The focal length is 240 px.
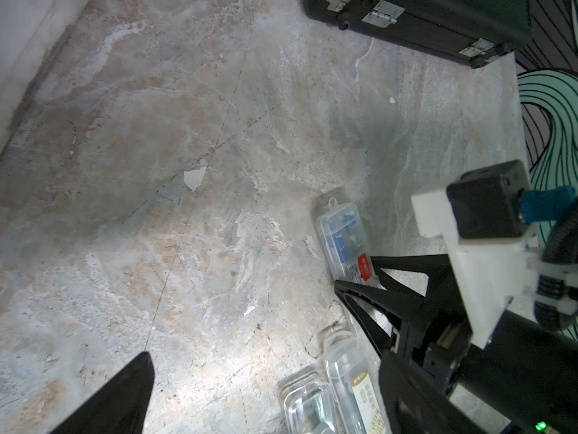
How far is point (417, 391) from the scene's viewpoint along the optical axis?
7.4 cm

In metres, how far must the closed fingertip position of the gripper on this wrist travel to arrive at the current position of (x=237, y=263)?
0.116

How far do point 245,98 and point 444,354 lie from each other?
229mm

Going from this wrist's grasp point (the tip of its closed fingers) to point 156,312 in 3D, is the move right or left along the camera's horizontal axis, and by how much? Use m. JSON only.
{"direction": "left", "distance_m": 0.090}

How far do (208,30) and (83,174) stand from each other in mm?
147

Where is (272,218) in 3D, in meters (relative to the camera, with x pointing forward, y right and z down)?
(0.222, -0.017, 0.002)

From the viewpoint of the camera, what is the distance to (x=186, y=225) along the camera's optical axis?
18.5 cm

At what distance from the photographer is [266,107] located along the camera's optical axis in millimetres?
225

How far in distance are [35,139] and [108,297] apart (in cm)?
10.8

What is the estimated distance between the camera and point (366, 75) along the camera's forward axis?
288 mm

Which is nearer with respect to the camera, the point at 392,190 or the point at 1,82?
the point at 1,82

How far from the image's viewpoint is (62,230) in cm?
14.7

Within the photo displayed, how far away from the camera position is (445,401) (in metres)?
0.070

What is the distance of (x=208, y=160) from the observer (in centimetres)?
19.6

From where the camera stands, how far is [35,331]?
0.137m

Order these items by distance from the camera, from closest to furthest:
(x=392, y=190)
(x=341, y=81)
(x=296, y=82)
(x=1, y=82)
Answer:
(x=1, y=82) < (x=296, y=82) < (x=341, y=81) < (x=392, y=190)

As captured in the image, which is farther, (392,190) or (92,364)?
(392,190)

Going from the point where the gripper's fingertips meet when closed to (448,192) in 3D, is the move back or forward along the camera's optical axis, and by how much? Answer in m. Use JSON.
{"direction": "forward", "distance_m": 0.044}

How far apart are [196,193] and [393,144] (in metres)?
0.236

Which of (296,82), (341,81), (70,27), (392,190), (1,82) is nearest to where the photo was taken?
(1,82)

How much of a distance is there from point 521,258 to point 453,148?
0.867ft

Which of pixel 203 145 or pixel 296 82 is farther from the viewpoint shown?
pixel 296 82

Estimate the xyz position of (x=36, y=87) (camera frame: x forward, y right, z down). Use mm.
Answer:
(143, -164, -79)

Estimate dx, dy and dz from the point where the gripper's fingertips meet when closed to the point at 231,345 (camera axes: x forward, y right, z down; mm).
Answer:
(104, -40, 48)

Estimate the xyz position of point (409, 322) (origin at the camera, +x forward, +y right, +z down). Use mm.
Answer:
(175, 82, 68)

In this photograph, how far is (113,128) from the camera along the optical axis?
16.4cm

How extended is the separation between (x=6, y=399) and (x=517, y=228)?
297 millimetres
